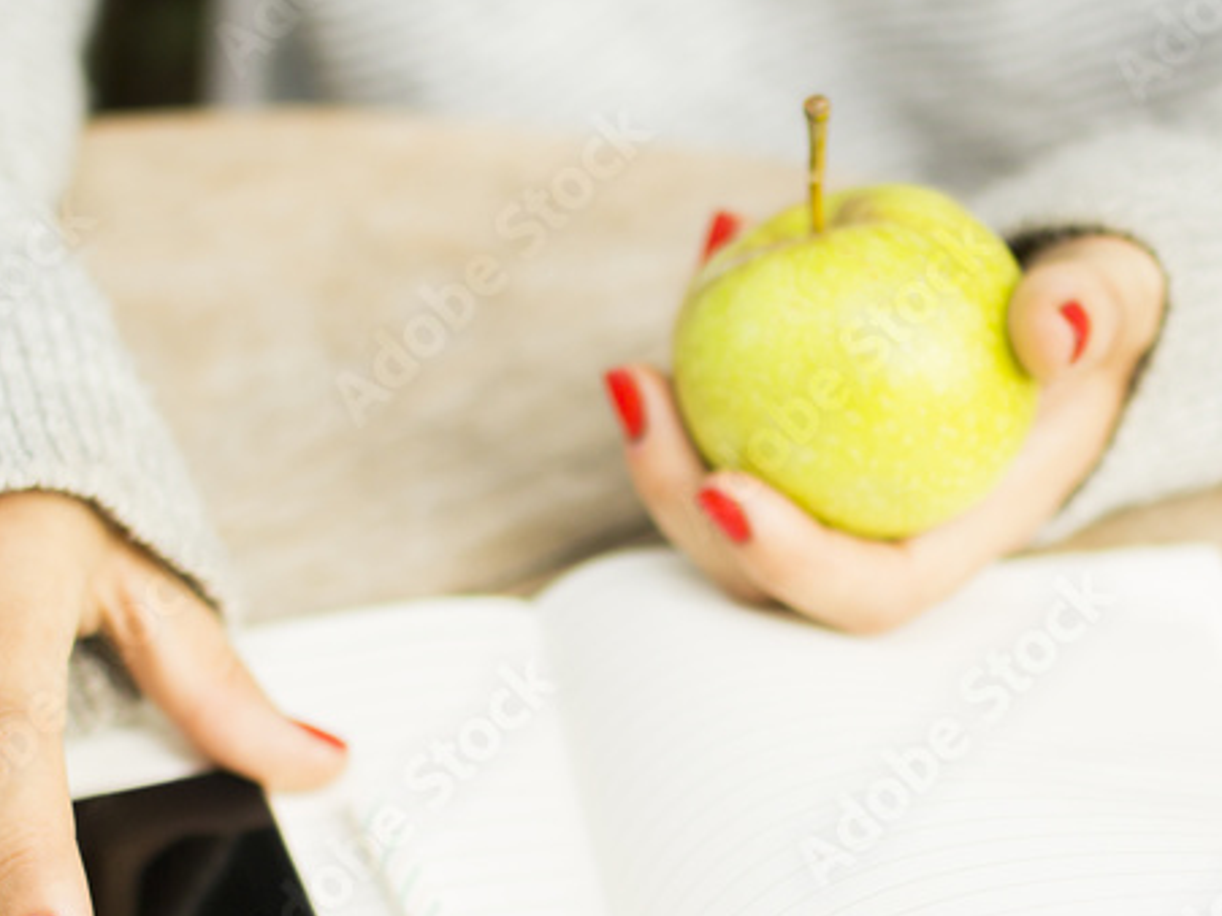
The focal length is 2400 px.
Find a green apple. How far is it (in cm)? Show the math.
Pixel: (857, 353)
Opposite edges: (760, 223), (965, 505)
Span in the image = √((965 - 760)² + (505 - 223)²) = 349 px
True span ≈ 8.0 cm
Distance from the camera = focal length · true span / span in the image = 2400 · 8.0 / 349 = 55.0 cm
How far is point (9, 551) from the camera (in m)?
0.537
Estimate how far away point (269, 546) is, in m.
0.615
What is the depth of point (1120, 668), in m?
0.559
